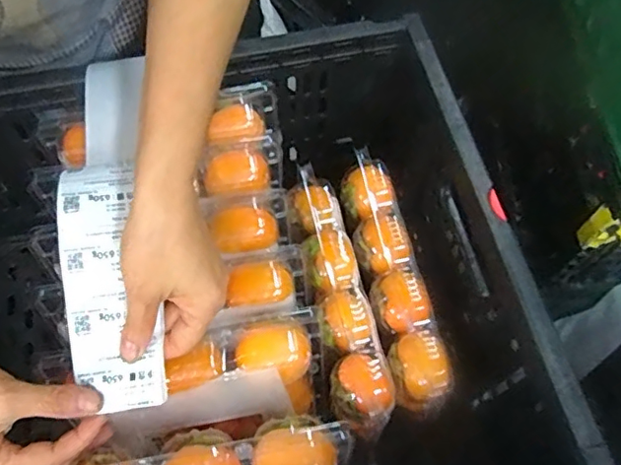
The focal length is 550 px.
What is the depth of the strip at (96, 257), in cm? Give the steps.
Endpoints: (91, 64), (118, 413)
Real size ~ 25.4 cm
Apparent size = sqrt((118 - 91)**2 + (413 - 64)**2) = 350 px
Depth = focal length * real size / apparent size = 550 * 25.4 / 350 = 39.9 cm
